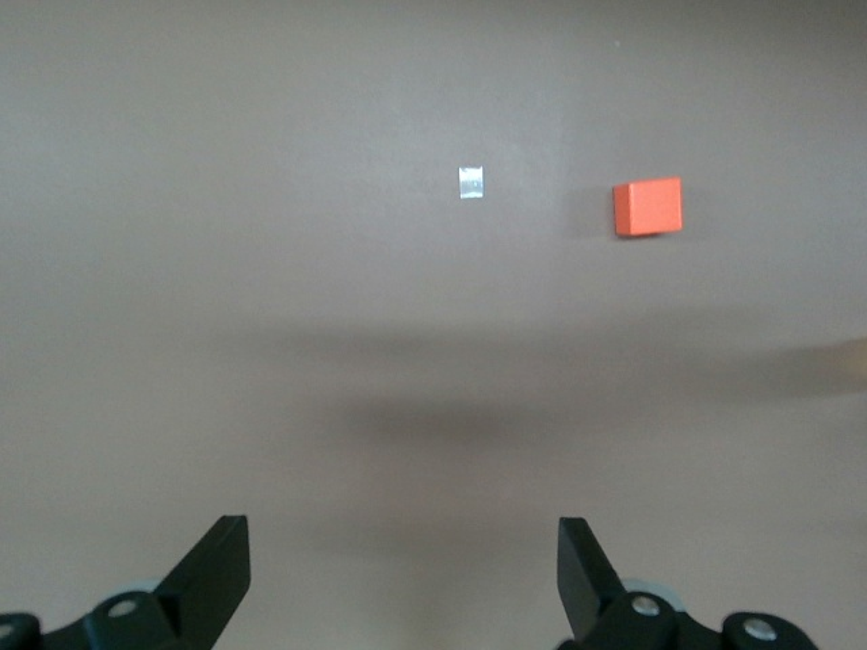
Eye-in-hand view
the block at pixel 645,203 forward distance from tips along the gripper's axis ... 34.8cm
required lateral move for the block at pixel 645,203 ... right
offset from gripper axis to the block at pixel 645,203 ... right: 20.7cm and up: 15.3cm
